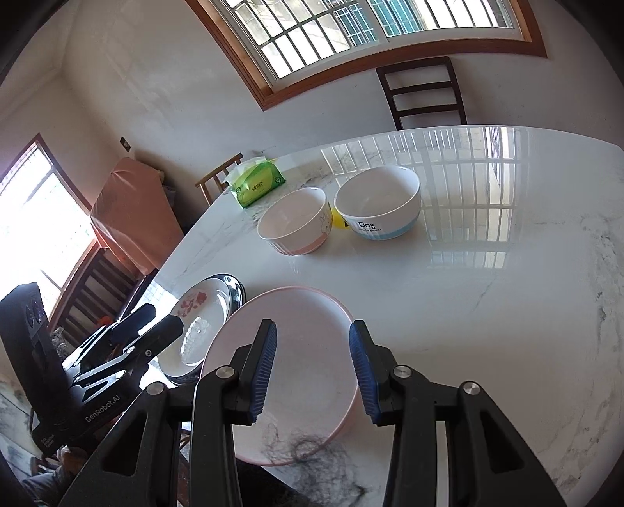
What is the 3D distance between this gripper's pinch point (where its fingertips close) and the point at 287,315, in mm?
88

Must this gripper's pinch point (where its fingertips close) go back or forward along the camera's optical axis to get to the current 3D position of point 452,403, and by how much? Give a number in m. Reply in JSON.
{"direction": "back", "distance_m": 0.068}

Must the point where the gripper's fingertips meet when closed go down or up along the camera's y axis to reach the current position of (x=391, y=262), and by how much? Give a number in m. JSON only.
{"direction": "up", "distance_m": 0.040}

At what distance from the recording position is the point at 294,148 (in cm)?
131.4

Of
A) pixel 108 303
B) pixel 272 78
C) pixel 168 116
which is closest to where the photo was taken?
pixel 272 78

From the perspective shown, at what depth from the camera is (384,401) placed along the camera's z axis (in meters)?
0.066

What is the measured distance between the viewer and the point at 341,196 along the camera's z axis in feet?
1.026

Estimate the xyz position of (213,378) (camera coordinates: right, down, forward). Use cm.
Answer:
(-3.4, 3.9, 7.1)

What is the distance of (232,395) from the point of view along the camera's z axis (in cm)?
6.8

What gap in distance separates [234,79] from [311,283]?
136.7cm

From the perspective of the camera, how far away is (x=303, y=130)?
118.5 cm

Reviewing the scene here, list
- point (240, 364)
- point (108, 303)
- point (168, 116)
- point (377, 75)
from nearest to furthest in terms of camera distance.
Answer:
point (240, 364) < point (377, 75) < point (168, 116) < point (108, 303)

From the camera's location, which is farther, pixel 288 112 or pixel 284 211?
pixel 288 112

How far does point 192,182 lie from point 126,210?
71.7cm

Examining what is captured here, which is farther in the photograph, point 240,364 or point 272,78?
point 272,78

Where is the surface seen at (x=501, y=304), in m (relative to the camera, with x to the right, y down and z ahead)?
(0.184, 0.038, 0.177)

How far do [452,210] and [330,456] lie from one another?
0.324 meters

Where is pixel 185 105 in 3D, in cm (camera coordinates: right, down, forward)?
(-89.5, -113.3, 124.2)

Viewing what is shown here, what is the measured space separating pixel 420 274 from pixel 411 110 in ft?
3.205

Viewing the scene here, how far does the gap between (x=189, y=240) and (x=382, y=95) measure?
1006 millimetres

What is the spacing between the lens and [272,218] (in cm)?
37.6

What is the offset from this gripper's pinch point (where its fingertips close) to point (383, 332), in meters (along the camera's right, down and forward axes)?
(0.071, 0.030, 0.096)

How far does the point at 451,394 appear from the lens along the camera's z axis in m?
0.065

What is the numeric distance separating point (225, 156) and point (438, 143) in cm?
156.0

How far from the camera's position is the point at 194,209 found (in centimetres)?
230.0

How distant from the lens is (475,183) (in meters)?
0.290
